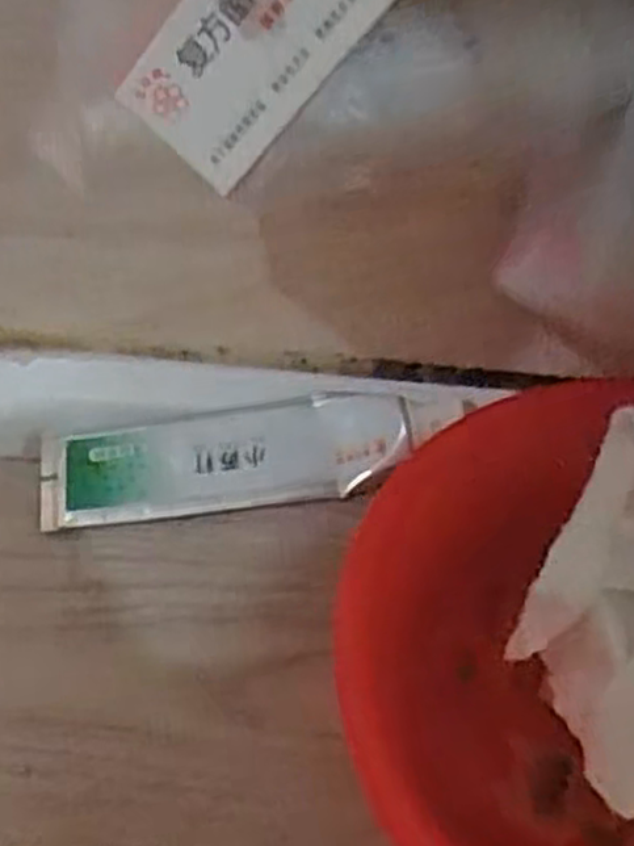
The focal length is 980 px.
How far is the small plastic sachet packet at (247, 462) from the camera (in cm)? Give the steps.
Endpoints: (39, 481), (411, 437)
Real size ≈ 17.3 cm
Size in the image = √((411 - 39)² + (481 - 437)²) = 375 px
Depth = focal length · real size / size in the image = 980 · 17.3 / 375 = 45.2 cm
